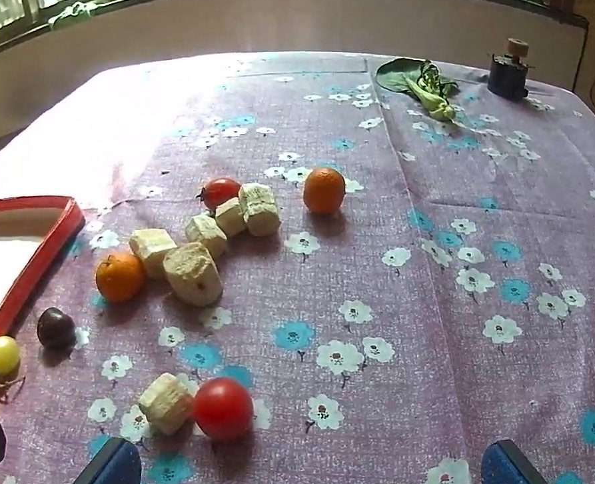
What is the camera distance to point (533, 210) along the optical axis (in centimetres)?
32.7

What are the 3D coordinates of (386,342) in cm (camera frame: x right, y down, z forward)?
(5.3, 5.8, 23.4)

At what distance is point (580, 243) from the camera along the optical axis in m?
0.29

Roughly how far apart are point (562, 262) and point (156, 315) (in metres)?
0.30

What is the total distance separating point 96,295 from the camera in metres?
0.28

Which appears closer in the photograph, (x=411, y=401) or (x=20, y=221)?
(x=411, y=401)

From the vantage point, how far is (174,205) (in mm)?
346

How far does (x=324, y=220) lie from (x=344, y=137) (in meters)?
0.14

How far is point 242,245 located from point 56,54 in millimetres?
1489

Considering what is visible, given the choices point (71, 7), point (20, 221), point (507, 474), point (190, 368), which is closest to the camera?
point (507, 474)

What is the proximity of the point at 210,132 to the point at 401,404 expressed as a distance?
0.37 metres

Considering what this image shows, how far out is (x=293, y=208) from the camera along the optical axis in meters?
0.33

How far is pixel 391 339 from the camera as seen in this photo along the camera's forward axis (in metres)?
0.23

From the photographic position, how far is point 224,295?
0.877ft

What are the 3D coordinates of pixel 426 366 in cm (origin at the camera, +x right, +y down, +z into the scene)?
(7.4, 6.8, 21.6)

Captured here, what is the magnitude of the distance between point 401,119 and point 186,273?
1.064ft

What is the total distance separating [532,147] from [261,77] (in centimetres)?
38.8

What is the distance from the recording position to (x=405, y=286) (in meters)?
0.26

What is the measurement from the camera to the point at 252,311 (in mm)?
254

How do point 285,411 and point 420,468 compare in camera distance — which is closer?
point 420,468

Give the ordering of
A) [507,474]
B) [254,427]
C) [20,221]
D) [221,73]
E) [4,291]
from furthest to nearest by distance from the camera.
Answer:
[221,73]
[20,221]
[4,291]
[254,427]
[507,474]

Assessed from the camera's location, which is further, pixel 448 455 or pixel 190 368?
pixel 190 368

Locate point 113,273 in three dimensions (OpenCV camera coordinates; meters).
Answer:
(-0.123, 0.017, 0.255)
